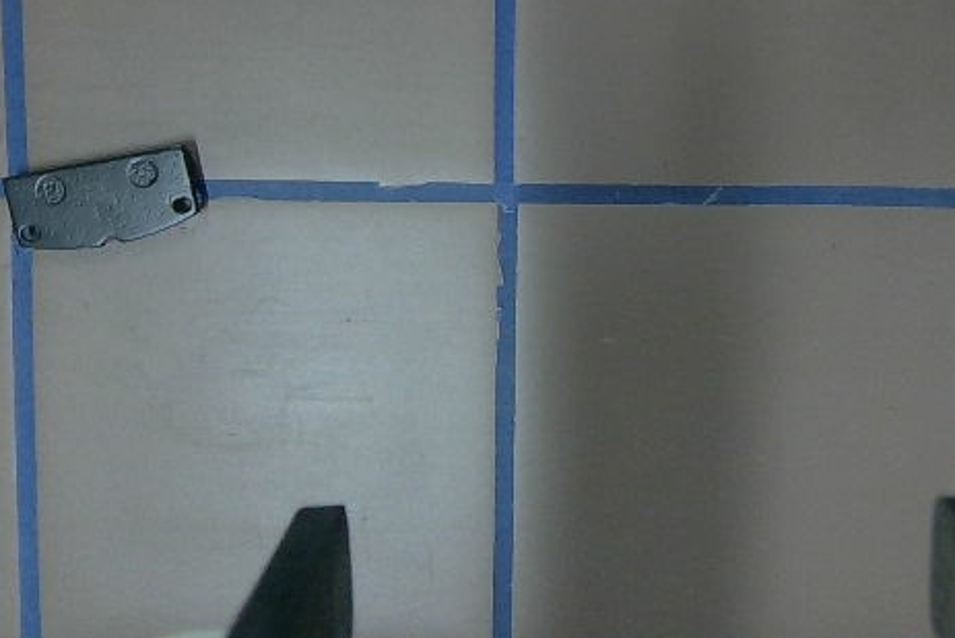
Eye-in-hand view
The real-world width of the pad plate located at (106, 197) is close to 4 cm.
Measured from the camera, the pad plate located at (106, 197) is 46 cm away.
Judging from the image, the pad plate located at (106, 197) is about 9 cm long.
